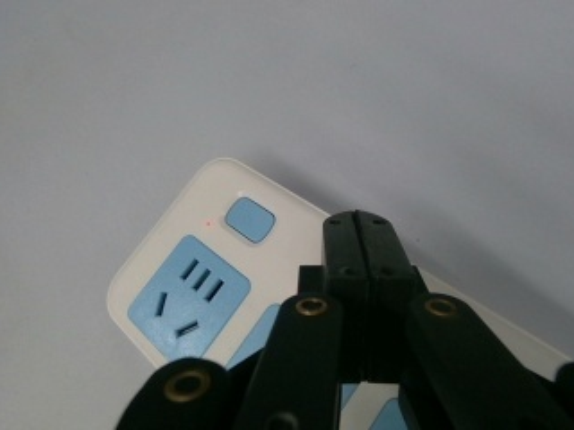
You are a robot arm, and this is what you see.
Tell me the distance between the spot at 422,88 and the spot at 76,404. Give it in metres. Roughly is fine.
About 0.19 m, straight-line.
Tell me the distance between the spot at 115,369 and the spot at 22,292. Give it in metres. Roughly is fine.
About 0.07 m, straight-line.
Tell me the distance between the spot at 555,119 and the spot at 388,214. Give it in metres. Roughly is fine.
About 0.07 m, straight-line.
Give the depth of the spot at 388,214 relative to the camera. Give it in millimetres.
144 mm or so.
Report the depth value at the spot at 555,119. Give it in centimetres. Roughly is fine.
The depth is 13 cm.
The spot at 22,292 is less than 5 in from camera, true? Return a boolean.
False
